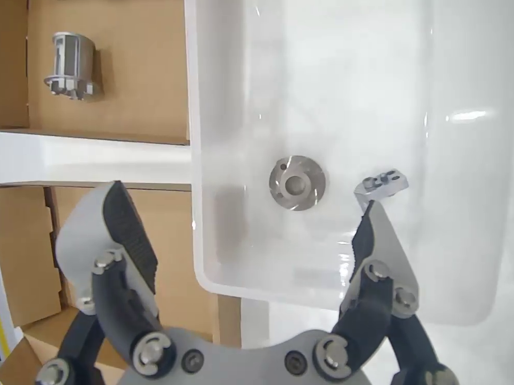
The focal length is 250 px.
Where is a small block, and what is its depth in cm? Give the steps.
Position in the image: (382, 185)
Edge pixels: (357, 199), (402, 173)
Apparent size = sqrt((402 - 357)^2 + (199 - 173)^2) = 52 px
Physical size: about 4.3 cm
Depth = focal length * physical size / apparent size = 250 * 4.3 / 52 = 20.7 cm
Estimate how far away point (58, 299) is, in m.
0.352
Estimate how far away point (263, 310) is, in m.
0.273
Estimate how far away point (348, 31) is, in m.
0.216
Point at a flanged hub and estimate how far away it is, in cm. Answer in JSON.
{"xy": [298, 183], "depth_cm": 23.3}
